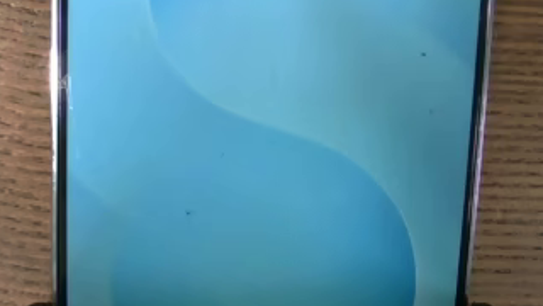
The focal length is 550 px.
### What's the distance to the surface at column 268, row 73 from the camera position?
A: 2.4 cm
B: 17.0 cm
C: 4.6 cm
D: 8.8 cm
D

### The surface at column 219, row 80 — depth?
A: 8.8 cm
B: 79.1 cm
C: 18.3 cm
D: 38.0 cm
A

### How far away from the viewer does the surface at column 503, row 130 sit?
A: 18.7 cm
B: 10.1 cm
C: 34.3 cm
D: 63.0 cm
B

### In this image, is the surface at column 481, row 128 over 7 cm away from the camera?
A: Yes
B: No
A

### Q: distance between the surface at column 503, row 130 and the surface at column 219, row 80?
A: 5.3 cm
B: 9.6 cm
A

### The surface at column 274, row 199 is how far from the camera?
A: 5.6 cm
B: 9.0 cm
C: 14.4 cm
D: 23.0 cm
B

### Report the depth value at the surface at column 397, row 259.
A: 9.3 cm
B: 3.2 cm
C: 5.4 cm
A

